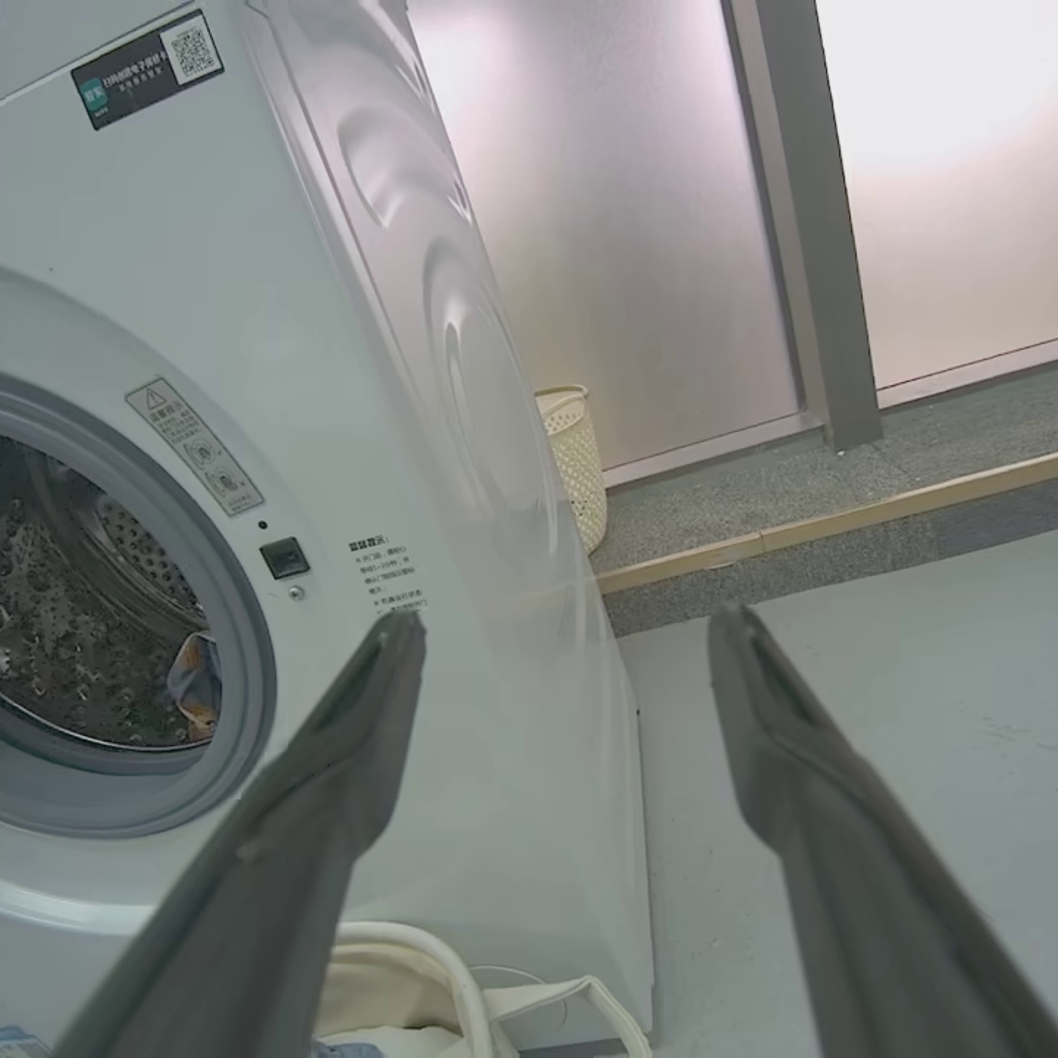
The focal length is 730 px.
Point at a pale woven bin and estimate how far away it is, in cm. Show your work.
Position in the image: (573, 416)
Opposite edges: (560, 387), (595, 545)
Size in pixels = √((595 − 560)² + (545 − 387)²) = 162 px
True size ≈ 26.6 cm
Depth = focal length × true size / size in pixels = 730 × 26.6 / 162 = 119.9 cm
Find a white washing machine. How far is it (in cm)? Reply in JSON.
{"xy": [90, 416], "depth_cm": 39.5}
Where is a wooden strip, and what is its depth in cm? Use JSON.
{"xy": [972, 487], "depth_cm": 103.6}
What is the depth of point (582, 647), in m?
0.698
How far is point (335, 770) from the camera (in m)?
0.083
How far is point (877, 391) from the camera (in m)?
1.346
